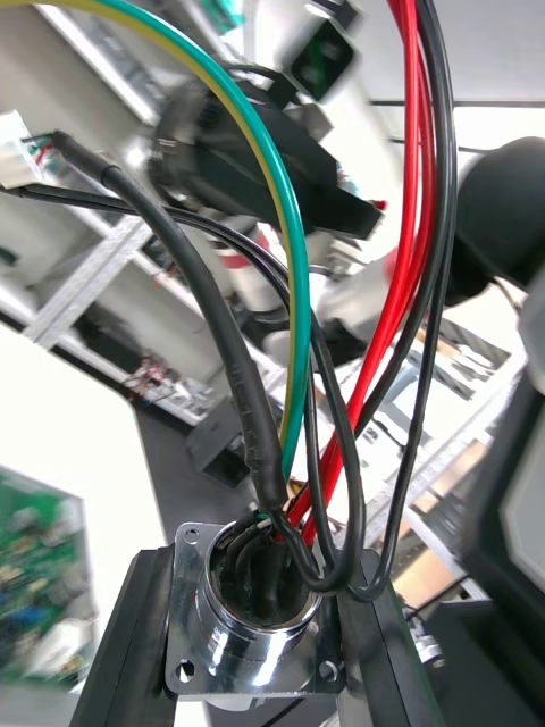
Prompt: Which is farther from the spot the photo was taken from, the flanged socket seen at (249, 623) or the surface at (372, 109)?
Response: The surface at (372, 109)

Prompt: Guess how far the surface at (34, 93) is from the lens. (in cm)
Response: 237.9 centimetres

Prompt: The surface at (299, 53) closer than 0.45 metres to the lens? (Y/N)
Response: Y

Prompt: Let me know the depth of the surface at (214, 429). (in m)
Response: 3.067 metres

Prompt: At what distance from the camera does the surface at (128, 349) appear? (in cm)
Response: 266.0 centimetres

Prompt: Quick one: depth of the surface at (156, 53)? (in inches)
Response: 97.0 inches

